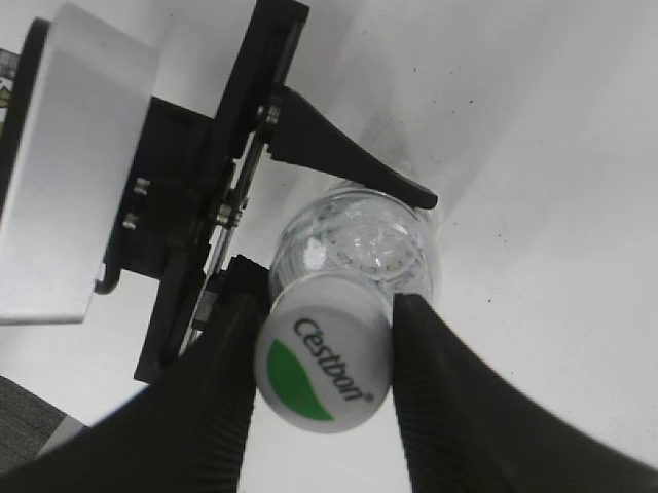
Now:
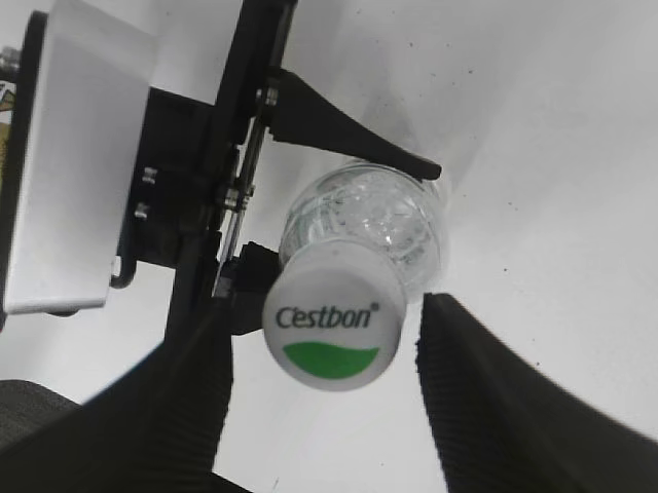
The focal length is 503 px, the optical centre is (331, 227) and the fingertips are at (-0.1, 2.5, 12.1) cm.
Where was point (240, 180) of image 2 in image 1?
[234, 195]
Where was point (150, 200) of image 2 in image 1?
[140, 212]
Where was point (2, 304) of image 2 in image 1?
out of view
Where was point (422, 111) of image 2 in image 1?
[420, 135]
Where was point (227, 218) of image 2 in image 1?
[217, 231]
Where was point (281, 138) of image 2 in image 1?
[279, 157]
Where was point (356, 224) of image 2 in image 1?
[346, 243]
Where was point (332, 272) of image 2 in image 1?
[323, 309]
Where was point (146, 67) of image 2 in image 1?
[146, 82]
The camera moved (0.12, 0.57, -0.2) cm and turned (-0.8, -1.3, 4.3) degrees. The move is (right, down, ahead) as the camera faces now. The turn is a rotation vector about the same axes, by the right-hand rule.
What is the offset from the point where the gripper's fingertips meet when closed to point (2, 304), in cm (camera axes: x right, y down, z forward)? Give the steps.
Same point in image 1: out of view, so can't triangulate
Estimated depth ≈ 11.5 cm
Right of the camera = (x − centre x) × depth ÷ focal length = (2 − 331) × 11.5 ÷ 503 = -7.5 cm
Down from the camera = (y − centre y) × depth ÷ focal length = (304 − 227) × 11.5 ÷ 503 = 1.8 cm
From the fingertips = (right, down, depth) − fingertips = (-7.5, 1.8, 11.5) − (-0.1, 2.5, 12.1) = (-7.4, -0.7, -0.6) cm
If I closed now, would that point be between the fingertips? no
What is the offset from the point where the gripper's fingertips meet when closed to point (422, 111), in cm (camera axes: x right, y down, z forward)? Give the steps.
Same point in image 1: (420, 135)
Lens distortion: small
Without the rotation = (420, 135) rotated by (0.8, 1.3, -4.3) degrees = (425, 120)
Disparity in y = 120 − 111 = 9 px, too small to triangulate
Estimated depth ≈ 26.0 cm
Right of the camera = (x − centre x) × depth ÷ focal length = (422 − 331) × 26.0 ÷ 503 = 4.7 cm
Down from the camera = (y − centre y) × depth ÷ focal length = (111 − 227) × 26.0 ÷ 503 = -6.0 cm
From the fingertips = (right, down, depth) − fingertips = (4.7, -6.0, 26.0) − (-0.1, 2.5, 12.1) = (4.8, -8.5, 13.9) cm
If I closed now, would that point be between the fingertips? no
